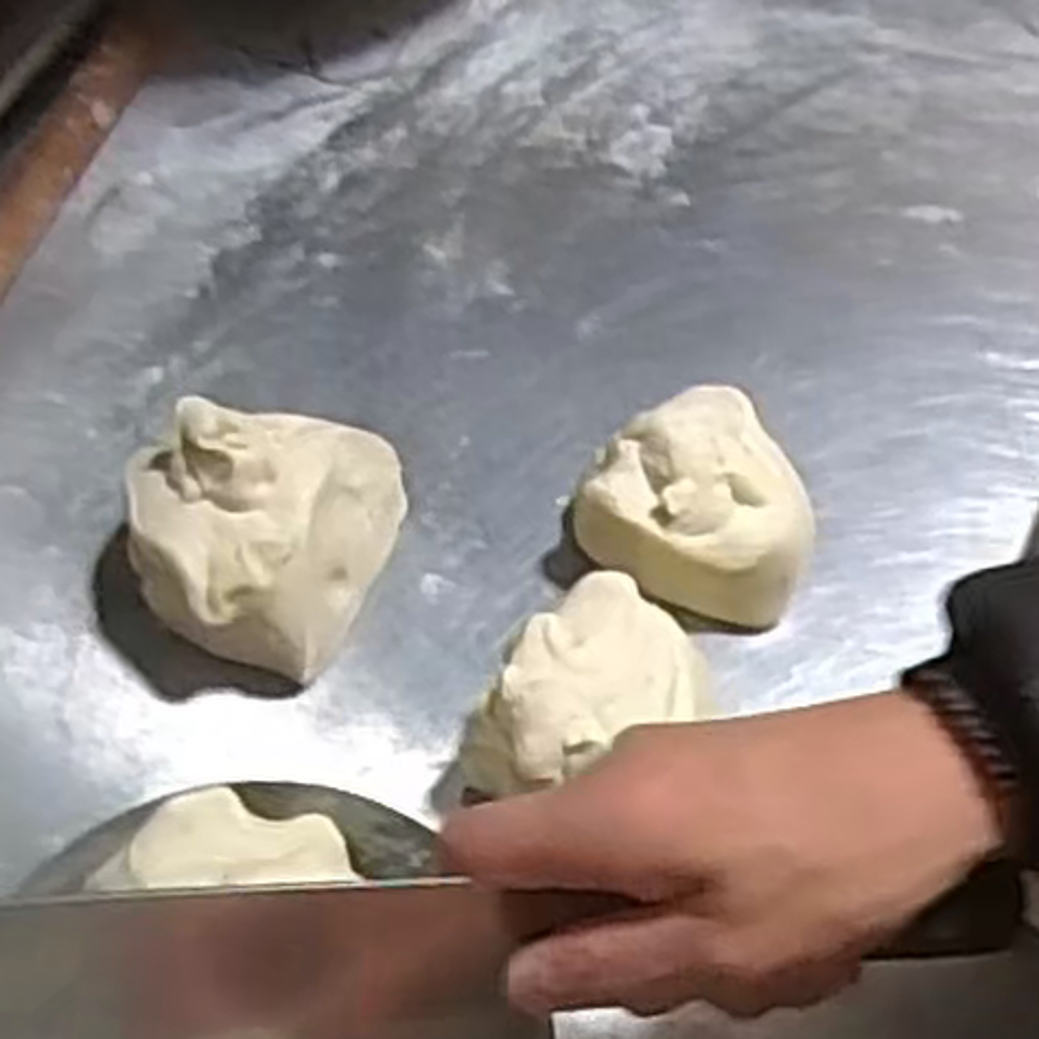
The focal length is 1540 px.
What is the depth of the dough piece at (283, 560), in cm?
56.2
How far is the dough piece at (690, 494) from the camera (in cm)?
58.3
